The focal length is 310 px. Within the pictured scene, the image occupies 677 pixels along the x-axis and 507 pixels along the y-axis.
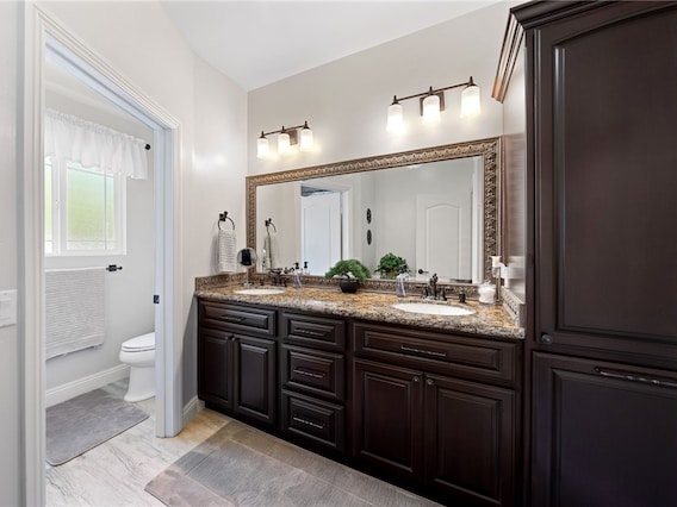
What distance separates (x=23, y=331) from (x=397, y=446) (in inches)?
64.0

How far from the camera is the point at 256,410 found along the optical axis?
202 cm

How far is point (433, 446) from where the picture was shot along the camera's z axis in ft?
4.84

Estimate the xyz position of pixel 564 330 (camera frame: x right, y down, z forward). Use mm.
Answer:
(839, 287, 1207)

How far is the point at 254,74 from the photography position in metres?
2.59

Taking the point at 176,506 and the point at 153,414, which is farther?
the point at 153,414

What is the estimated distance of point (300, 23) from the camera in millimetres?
2058

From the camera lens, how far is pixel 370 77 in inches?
91.6

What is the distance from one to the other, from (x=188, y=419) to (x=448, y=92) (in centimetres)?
286

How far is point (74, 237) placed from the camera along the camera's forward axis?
2493mm

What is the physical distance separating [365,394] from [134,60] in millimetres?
2212

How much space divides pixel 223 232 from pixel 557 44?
2275 millimetres

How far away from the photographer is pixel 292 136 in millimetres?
2623

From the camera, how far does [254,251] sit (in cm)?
268

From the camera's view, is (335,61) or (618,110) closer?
(618,110)

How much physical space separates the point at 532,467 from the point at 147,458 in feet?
6.48

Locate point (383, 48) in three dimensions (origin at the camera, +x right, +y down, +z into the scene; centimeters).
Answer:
(32, -149, 227)

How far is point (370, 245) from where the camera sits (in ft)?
7.77

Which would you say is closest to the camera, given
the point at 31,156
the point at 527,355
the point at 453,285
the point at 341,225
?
the point at 31,156

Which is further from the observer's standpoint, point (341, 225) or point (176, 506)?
point (341, 225)

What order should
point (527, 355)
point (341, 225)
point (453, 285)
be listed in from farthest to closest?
point (341, 225) → point (453, 285) → point (527, 355)

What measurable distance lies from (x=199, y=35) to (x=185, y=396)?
2545mm

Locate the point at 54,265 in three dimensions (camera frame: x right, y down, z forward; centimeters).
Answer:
(-224, 10, 233)
